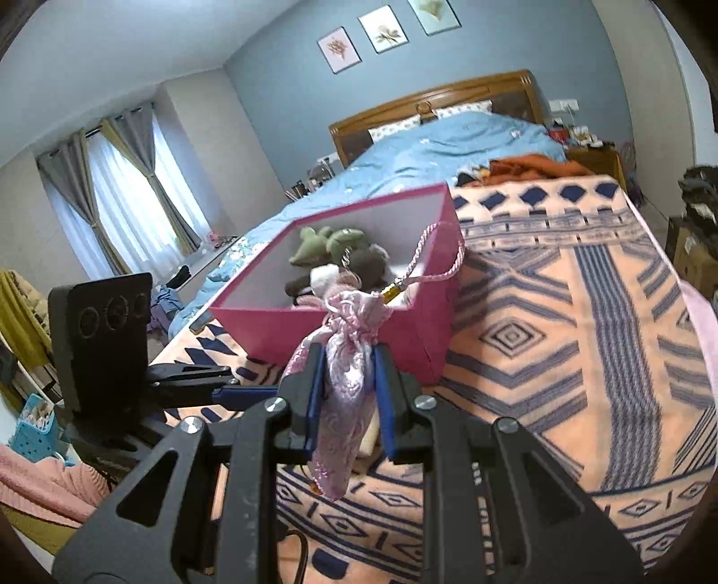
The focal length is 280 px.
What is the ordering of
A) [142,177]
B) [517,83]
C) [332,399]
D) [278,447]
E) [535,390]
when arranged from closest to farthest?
[278,447] < [332,399] < [535,390] < [517,83] < [142,177]

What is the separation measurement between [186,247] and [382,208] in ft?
8.694

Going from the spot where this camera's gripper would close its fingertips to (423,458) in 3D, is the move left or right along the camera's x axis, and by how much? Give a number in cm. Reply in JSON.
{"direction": "right", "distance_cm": 2.0}

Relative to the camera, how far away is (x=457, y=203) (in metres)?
0.507

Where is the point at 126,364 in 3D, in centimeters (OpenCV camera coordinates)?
(-15.0, 5.6, 13.5)

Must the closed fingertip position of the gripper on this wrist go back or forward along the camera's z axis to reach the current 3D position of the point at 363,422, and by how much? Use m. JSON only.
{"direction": "back", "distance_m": 0.028}

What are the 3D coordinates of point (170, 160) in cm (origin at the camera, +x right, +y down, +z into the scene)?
(-187.8, -128.7, 227.0)

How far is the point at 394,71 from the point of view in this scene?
5.633 feet

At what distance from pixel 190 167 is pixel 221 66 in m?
1.345

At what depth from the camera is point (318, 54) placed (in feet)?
6.064

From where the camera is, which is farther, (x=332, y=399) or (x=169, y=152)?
(x=169, y=152)

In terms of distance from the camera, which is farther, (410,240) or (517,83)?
(517,83)

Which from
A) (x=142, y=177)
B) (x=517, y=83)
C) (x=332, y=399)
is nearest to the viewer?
(x=332, y=399)

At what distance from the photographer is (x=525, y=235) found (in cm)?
34.4

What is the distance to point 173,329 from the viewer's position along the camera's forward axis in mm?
1076

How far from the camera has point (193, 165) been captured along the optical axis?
7.437 feet

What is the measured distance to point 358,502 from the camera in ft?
0.556

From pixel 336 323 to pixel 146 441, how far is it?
0.127 meters

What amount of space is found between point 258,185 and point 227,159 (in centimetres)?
47.2

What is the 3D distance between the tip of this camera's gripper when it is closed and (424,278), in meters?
0.103

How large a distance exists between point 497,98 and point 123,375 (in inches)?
87.95

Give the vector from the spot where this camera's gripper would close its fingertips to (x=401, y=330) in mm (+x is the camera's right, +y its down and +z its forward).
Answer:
(39, 0, 73)

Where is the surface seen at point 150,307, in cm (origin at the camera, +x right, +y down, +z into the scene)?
(-14.8, 1.9, 16.8)

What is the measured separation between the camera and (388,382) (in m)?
0.089

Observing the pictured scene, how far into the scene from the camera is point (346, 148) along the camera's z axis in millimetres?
2298

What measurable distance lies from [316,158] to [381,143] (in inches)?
38.50

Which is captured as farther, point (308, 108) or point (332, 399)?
point (308, 108)
